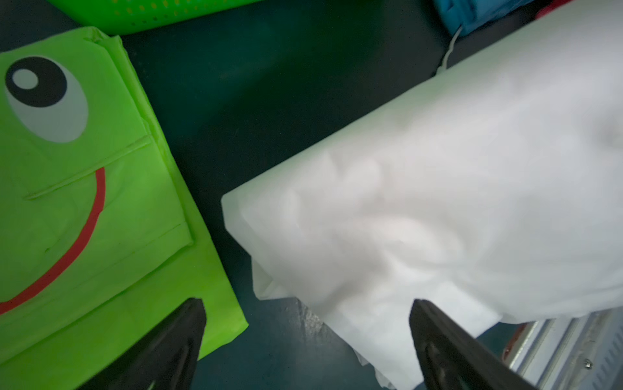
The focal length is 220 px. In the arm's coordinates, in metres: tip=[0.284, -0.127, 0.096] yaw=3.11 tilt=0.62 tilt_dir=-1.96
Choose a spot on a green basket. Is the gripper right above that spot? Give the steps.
Green basket: at (120, 17)
Going straight down, the gripper lands at: (284, 268)
Offset right in the image ≈ -0.114 m
Offset up in the image ≈ 0.165 m
Image right, in the arm's axes = (cos(yaw), sin(yaw)) = (cos(3.11), sin(3.11)) = (-1.000, 0.032)
Image up, in the arm's axes = (-sin(yaw), cos(yaw)) = (-0.032, -1.000)
Move = offset right × image right + offset up × image up = -0.114 × (-1.000, 0.032) + 0.165 × (-0.032, -1.000) = (0.109, -0.169) m
New position = tip + move = (0.284, -0.127) + (0.109, -0.169) = (0.393, -0.296) m
Length of the move = √(0.109² + (-0.169)²) = 0.201 m
Lined up (within 0.02 m)? 0.201 ≥ 0.02, so no
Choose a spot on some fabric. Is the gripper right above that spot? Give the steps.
Fabric: at (148, 262)
Going straight down, the gripper lands at: (284, 268)
Offset right in the image ≈ -0.088 m
Offset up in the image ≈ 0.013 m
Image right, in the arm's axes = (cos(yaw), sin(yaw)) = (cos(3.11), sin(3.11)) = (-1.000, 0.032)
Image up, in the arm's axes = (-sin(yaw), cos(yaw)) = (-0.032, -1.000)
Move = offset right × image right + offset up × image up = -0.088 × (-1.000, 0.032) + 0.013 × (-0.032, -1.000) = (0.088, -0.016) m
New position = tip + move = (0.284, -0.127) + (0.088, -0.016) = (0.372, -0.143) m
Length of the move = √(0.088² + (-0.016)²) = 0.089 m
Lined up (within 0.02 m)? 0.089 ≥ 0.02, so no
